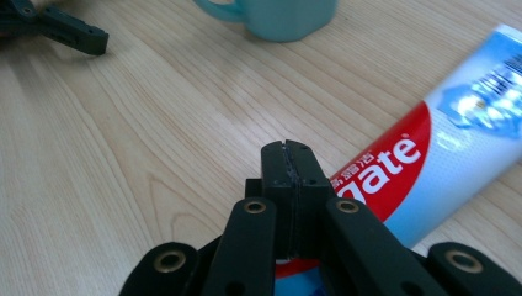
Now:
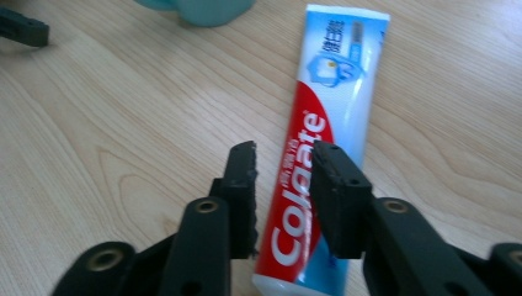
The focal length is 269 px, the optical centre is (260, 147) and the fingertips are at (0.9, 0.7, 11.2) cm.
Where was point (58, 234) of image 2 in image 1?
[99, 278]
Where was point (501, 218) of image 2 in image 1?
out of view
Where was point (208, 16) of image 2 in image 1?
[280, 30]
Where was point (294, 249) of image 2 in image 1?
out of view
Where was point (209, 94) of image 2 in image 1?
[281, 122]
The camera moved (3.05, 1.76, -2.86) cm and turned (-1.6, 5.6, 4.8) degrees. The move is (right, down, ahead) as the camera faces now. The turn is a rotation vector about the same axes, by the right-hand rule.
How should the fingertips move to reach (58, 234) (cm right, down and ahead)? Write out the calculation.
In image 1: (99, 278)
Lens distortion: small
Without the rotation = (99, 278) rotated by (1.6, -5.6, -4.8) degrees = (76, 292)
Disparity in y = 292 − 234 = 58 px
Pixels from centre = 292 − 147 = 145 px
Depth = (focal length × move down − pixels from centre × move ahead) / disparity = (269 × 1.76 − 145 × (-2.86)) / 58 = (473.44 − (-414.7)) / 58 = 888.14 / 58 = 15.3 cm
Right of the camera = (x − centre x) × depth / focal length = (58 − 260) × 15.3 / 269 = -11.5 cm
Down from the camera = (y − centre y) × depth / focal length = (234 − 147) × 15.3 / 269 = 4.9 cm
From the fingertips = (right, down, depth) − fingertips = (-11.5, 4.9, 15.3) − (0.9, 0.7, 11.2) = (-12.4, 4.2, 4.1) cm
Between the fingers? no
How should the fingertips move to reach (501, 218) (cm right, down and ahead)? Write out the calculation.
In image 1: out of view, so can't triangulate
Depth by eye ≈ 13.1 cm
Right of the camera ≈ 11.9 cm
Down from the camera ≈ 3.5 cm
From the fingertips = (right, down, depth) − fingertips = (11.9, 3.5, 13.1) − (0.9, 0.7, 11.2) = (11.0, 2.8, 1.9) cm
Between the fingers? no
